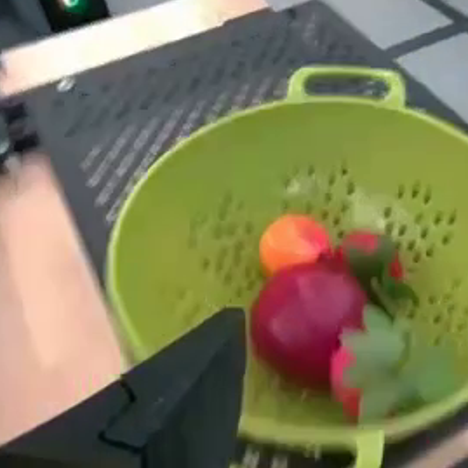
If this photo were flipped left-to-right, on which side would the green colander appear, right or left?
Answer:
left
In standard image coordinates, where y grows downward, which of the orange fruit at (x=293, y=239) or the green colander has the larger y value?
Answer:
the orange fruit
